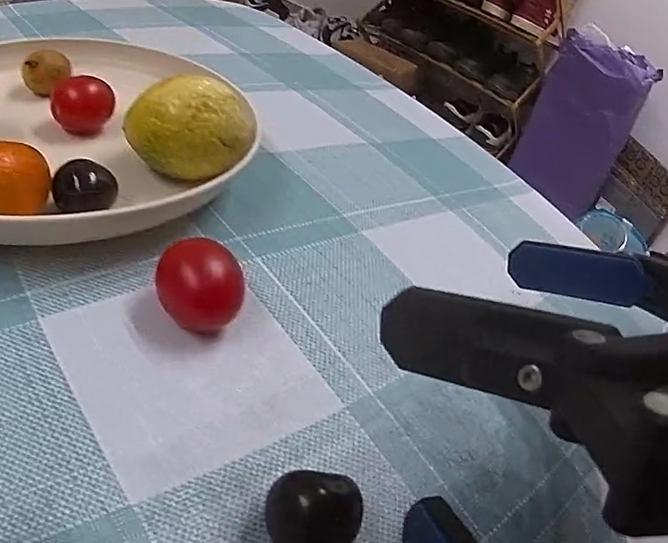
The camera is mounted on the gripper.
The photo places the spot at pixel (165, 42) at a depth of 49 cm.
The photo places the spot at pixel (569, 71) at a depth of 165 cm.
The photo places the spot at pixel (351, 143) at a depth of 42 cm.
The photo places the spot at pixel (344, 511) at a depth of 15 cm.
The photo places the spot at pixel (408, 229) at a depth of 34 cm.
